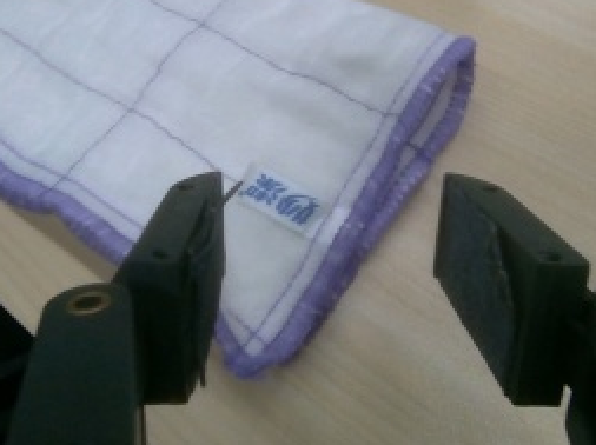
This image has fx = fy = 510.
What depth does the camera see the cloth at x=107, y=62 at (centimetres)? 20 cm
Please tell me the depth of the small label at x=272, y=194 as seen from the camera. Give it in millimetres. 162 mm
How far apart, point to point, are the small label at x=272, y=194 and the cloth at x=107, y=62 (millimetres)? 90 mm
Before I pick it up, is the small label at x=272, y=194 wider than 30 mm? No
